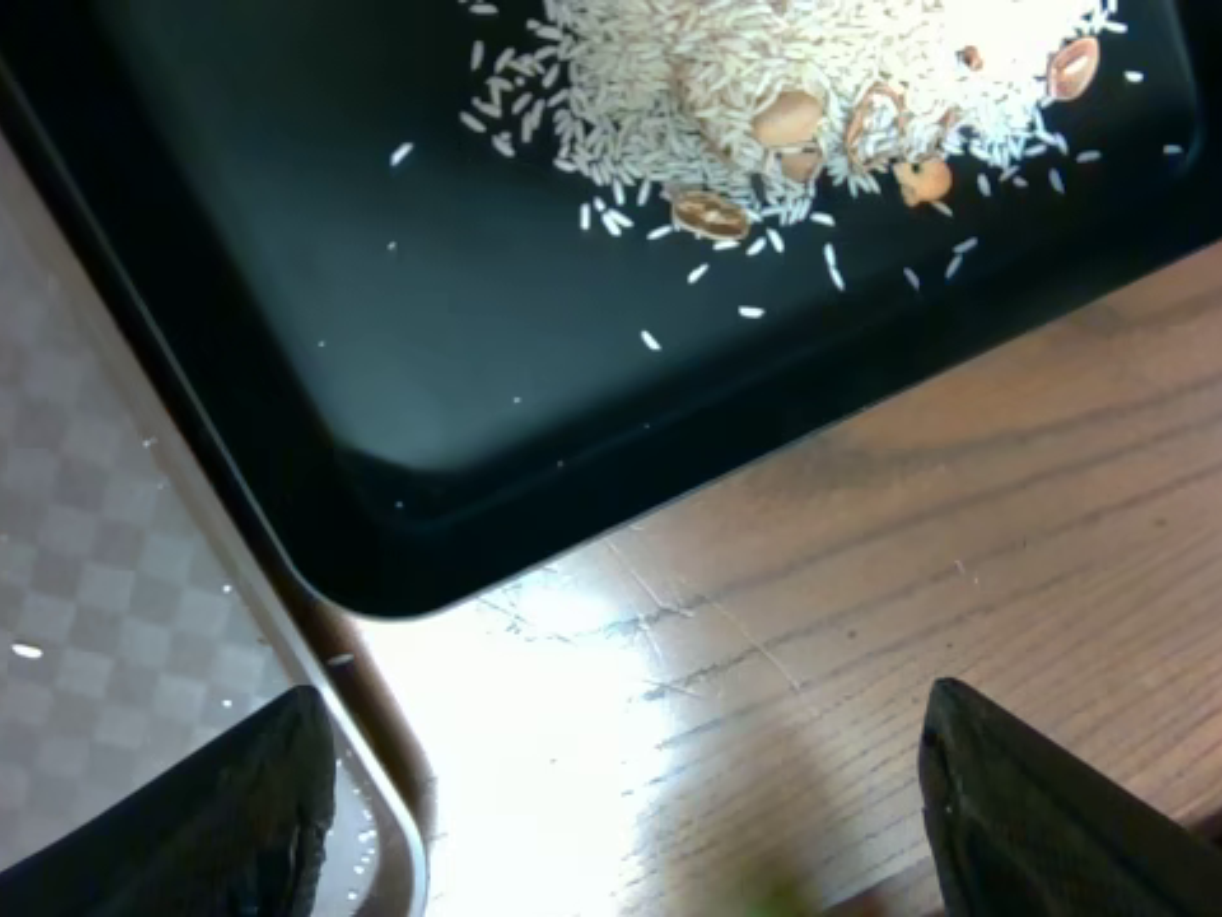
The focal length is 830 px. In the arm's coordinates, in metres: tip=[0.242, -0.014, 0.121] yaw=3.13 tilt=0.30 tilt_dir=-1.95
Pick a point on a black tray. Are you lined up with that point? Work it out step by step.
Black tray: pixel (434, 411)
Going straight down, the gripper lands at: (565, 542)
Error right in the picture ≈ -0.032 m
Error up in the picture ≈ 0.028 m
Picture right, in the arm's axes = (cos(yaw), sin(yaw)) = (cos(3.13), sin(3.13)) = (-1.000, 0.012)
Picture up, in the arm's axes = (-sin(yaw), cos(yaw)) = (-0.012, -1.000)
Move = error right × picture right + error up × picture up = -0.032 × (-1.000, 0.012) + 0.028 × (-0.012, -1.000) = (0.032, -0.028) m
Target = tip + move = (0.242, -0.014) + (0.032, -0.028) = (0.274, -0.042) m
Length of the move = √(0.032² + (-0.028)²) = 0.043 m
Lined up (within 0.02 m)? 0.043 ≥ 0.02, so no
